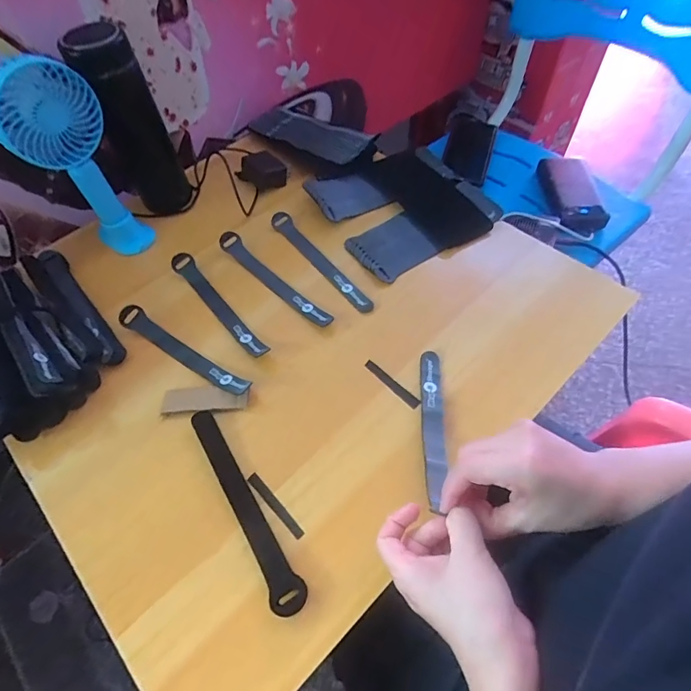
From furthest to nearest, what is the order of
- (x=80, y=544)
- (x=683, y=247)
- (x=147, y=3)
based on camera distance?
(x=683, y=247)
(x=147, y=3)
(x=80, y=544)

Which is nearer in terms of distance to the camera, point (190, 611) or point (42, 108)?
point (190, 611)

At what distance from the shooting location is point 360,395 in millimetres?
445

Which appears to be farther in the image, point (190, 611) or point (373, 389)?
point (373, 389)

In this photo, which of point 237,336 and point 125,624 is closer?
point 125,624

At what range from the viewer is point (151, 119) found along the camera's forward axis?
60.3 centimetres

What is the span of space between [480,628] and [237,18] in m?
0.973

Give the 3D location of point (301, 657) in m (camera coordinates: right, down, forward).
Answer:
(-0.033, 0.234, 0.328)

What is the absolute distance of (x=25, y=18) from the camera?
0.548 metres

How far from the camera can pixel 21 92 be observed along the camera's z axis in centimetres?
47.4

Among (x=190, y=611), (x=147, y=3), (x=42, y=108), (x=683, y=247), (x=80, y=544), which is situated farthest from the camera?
(x=683, y=247)

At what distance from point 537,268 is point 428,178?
0.224 metres

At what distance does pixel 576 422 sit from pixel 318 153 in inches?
32.74

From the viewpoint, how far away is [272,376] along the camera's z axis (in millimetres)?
475

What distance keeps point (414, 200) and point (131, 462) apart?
1.814 ft

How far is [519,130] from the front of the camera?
1396mm

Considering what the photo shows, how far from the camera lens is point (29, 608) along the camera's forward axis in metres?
0.811

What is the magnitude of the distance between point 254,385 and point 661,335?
1.273 m

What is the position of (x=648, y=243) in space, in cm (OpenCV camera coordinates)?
(110.6, -37.1, 160.0)

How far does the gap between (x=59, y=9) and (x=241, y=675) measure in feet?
2.556

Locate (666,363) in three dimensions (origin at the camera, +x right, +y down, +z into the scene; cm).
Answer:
(87.3, 4.8, 119.2)

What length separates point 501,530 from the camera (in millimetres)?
307

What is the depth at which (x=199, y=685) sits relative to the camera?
0.322m
